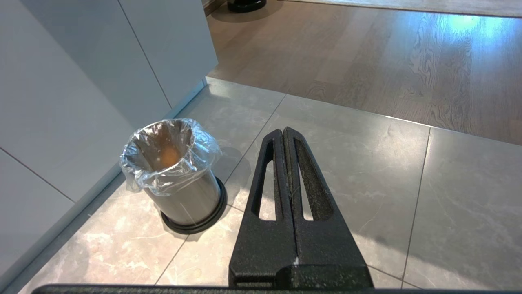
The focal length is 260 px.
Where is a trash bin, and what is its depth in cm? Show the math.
Position in the image: (171, 153)
Opposite edges: (136, 131), (222, 211)
Size in pixels = sqrt((222 - 136)^2 + (211 - 131)^2) = 117 px
Real size ≈ 36.0 cm
Depth = focal length * real size / size in pixels = 260 * 36.0 / 117 = 80.0 cm
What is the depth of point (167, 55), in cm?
95.9
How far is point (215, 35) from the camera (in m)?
1.654
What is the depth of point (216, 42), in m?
1.589
